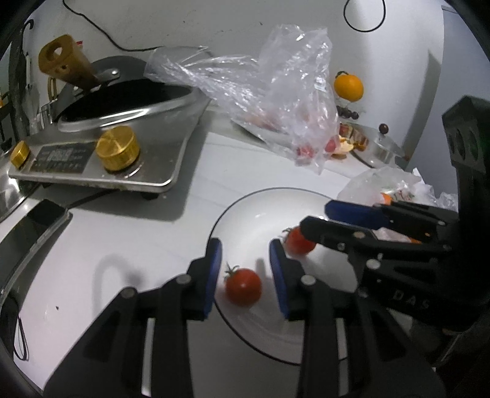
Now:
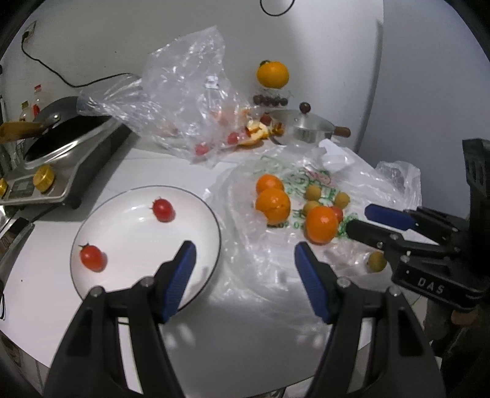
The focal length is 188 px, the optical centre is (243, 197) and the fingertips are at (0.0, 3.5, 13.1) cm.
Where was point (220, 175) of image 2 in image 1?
[351, 188]
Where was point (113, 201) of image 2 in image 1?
[246, 202]
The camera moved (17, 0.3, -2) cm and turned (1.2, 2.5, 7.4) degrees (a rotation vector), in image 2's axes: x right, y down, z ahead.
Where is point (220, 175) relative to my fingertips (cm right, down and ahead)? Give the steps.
Match in image 1: (351, 188)
Lens distortion: too large to triangulate
Depth by eye ≈ 26.2 cm
Right of the camera = (x - centre x) · depth / focal length = (220 - 243) · 26.2 / 188 = -3.2 cm
Down from the camera = (y - centre y) · depth / focal length = (175 - 197) · 26.2 / 188 = -3.1 cm
Offset = (right, down, depth) - fingertips = (-3.2, -3.1, 26.2) - (0.0, 3.5, 13.1) = (-3.2, -6.6, 13.1) cm
If I closed now, would that point be between the fingertips? no
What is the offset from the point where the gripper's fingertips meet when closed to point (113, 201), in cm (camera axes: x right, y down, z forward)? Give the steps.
Match in image 1: (246, 202)
Lens distortion: too large to triangulate
Depth by eye ≈ 20.6 cm
Right of the camera ≈ -17.3 cm
Down from the camera ≈ 0.5 cm
Offset = (right, down, depth) - fingertips = (-17.3, 0.5, 20.6) - (0.0, 3.5, 13.1) = (-17.3, -3.0, 7.5) cm
If I closed now, would that point be between the fingertips? no
